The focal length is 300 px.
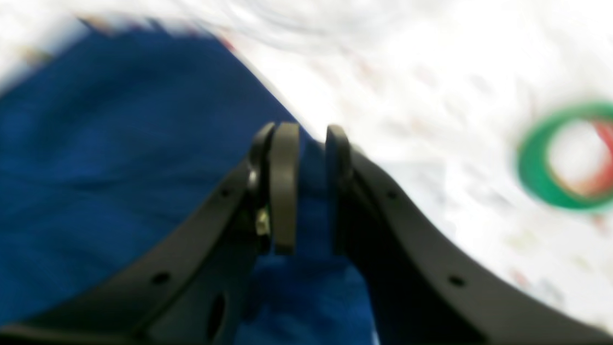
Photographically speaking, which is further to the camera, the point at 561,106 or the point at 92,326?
the point at 561,106

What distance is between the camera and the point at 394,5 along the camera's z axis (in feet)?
0.497

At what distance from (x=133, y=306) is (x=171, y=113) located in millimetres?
127

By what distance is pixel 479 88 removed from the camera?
150 millimetres

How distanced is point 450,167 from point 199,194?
0.130 m

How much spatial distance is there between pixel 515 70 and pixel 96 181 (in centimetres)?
22.4

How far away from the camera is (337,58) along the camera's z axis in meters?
0.156

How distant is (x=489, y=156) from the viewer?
151 mm

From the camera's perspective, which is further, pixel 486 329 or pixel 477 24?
pixel 477 24

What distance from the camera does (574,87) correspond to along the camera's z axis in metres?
0.145

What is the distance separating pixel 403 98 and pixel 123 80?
0.482 feet

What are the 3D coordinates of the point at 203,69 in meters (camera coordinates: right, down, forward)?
(-0.054, -0.054, 0.157)

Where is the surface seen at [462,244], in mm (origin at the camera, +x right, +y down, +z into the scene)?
(81, 38, 156)

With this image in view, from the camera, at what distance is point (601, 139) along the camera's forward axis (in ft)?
0.472

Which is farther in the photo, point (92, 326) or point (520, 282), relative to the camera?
point (520, 282)

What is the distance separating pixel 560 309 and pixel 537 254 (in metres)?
0.032

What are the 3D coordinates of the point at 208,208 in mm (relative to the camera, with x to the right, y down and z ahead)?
(-26, 9, 79)

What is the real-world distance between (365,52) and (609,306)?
0.181 m

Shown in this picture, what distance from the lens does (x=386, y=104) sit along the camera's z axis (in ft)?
0.509

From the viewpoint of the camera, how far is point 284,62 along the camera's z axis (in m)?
0.160

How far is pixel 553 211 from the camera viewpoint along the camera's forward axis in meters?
0.150
